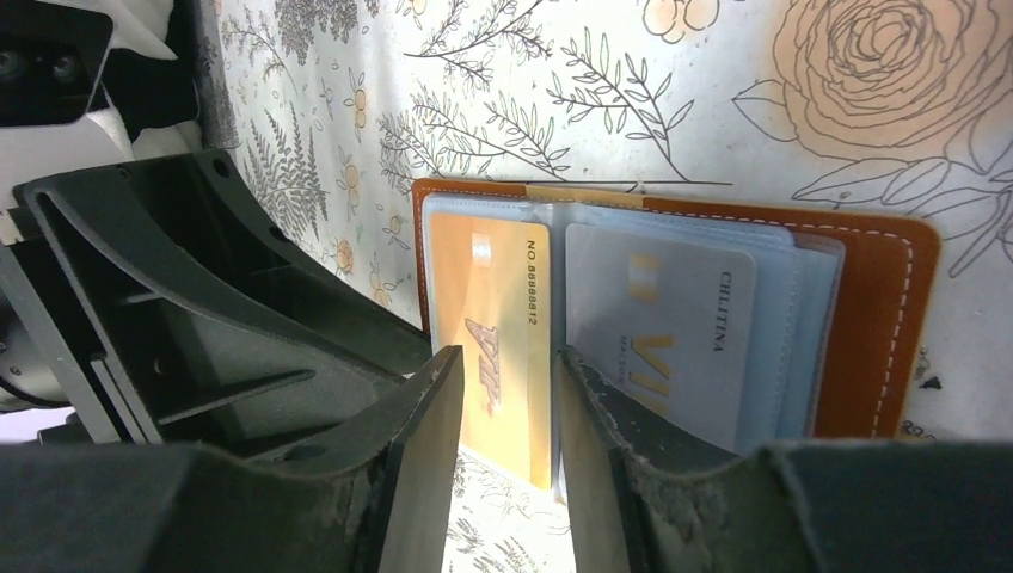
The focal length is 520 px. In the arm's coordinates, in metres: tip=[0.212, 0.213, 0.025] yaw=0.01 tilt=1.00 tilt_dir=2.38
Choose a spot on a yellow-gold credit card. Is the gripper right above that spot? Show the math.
Yellow-gold credit card: pixel (490, 297)
Where the gripper would land: (531, 348)
Offset right in the image ~ -0.017 m
Offset up in the image ~ 0.013 m
Image right, in the arm's axes = (cos(yaw), sin(yaw)) = (cos(0.01), sin(0.01)) = (1.000, 0.010)
Image up, in the arm's axes = (-sin(yaw), cos(yaw)) = (-0.010, 1.000)
Move = offset right * image right + offset up * image up = -0.017 * (1.000, 0.010) + 0.013 * (-0.010, 1.000) = (-0.017, 0.013) m
New position = tip + move = (0.212, 0.213) + (-0.017, 0.013) = (0.195, 0.226) m
Distance to move = sqrt((-0.017)**2 + 0.013**2) = 0.021 m
Lined up (within 0.02 m)? 0.021 >= 0.02, so no
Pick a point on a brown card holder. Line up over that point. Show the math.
Brown card holder: pixel (895, 245)
Where the gripper would land: (531, 348)
Offset right in the image ~ 0.082 m
Offset up in the image ~ 0.039 m
Image right, in the arm's axes = (cos(yaw), sin(yaw)) = (cos(0.01), sin(0.01)) = (1.000, 0.010)
Image up, in the arm's axes = (-sin(yaw), cos(yaw)) = (-0.010, 1.000)
Move = offset right * image right + offset up * image up = 0.082 * (1.000, 0.010) + 0.039 * (-0.010, 1.000) = (0.082, 0.040) m
New position = tip + move = (0.212, 0.213) + (0.082, 0.040) = (0.294, 0.253) m
Distance to move = sqrt(0.082**2 + 0.040**2) = 0.091 m
Lined up before moving (within 0.02 m)? 0.091 >= 0.02, so no
